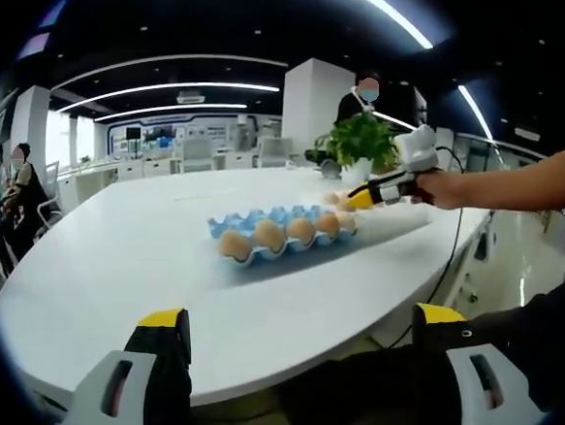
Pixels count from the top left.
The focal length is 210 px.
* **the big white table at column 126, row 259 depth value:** 263 mm
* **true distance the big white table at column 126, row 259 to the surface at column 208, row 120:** 7969 mm
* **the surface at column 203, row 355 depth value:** 140 mm
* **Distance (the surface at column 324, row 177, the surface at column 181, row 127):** 7619 mm
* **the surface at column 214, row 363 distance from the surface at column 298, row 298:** 121 mm
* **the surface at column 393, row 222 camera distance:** 452 mm
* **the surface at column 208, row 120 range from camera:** 6924 mm
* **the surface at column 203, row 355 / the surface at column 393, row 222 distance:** 476 mm
